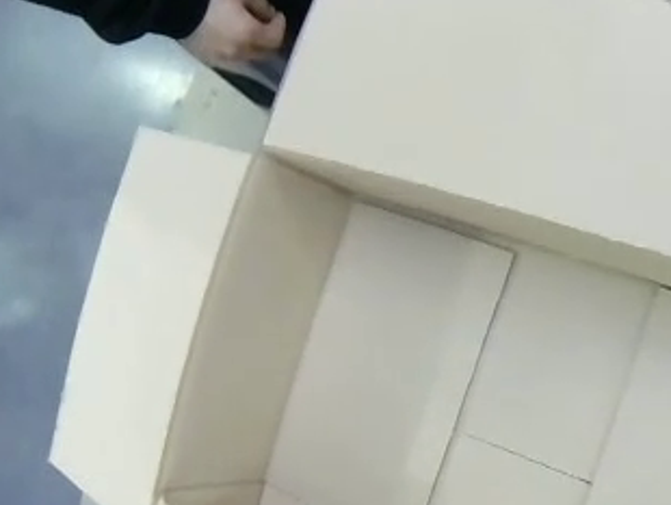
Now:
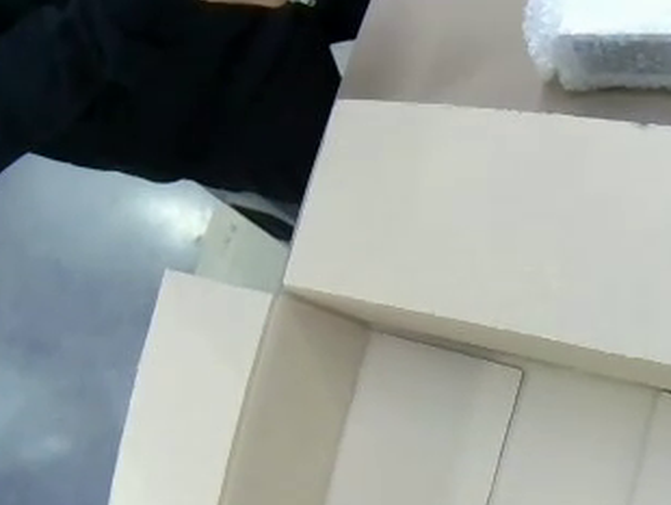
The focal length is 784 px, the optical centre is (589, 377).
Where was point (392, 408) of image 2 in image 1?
[371, 284]
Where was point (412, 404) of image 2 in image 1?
[393, 280]
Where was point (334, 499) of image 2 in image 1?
[303, 377]
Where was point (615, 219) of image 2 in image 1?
[634, 99]
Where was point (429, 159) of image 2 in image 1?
[434, 19]
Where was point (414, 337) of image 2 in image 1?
[400, 209]
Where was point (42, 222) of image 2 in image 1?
[19, 83]
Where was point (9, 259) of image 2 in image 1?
out of view
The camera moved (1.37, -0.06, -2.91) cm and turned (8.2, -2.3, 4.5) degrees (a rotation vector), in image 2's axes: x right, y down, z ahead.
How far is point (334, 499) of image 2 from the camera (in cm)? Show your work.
Match in image 1: (303, 377)
Lens distortion: too large to triangulate
Depth ≈ 53.2 cm
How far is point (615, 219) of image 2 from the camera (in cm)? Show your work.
Match in image 1: (634, 99)
Lens distortion: too large to triangulate
Depth ≈ 38.9 cm
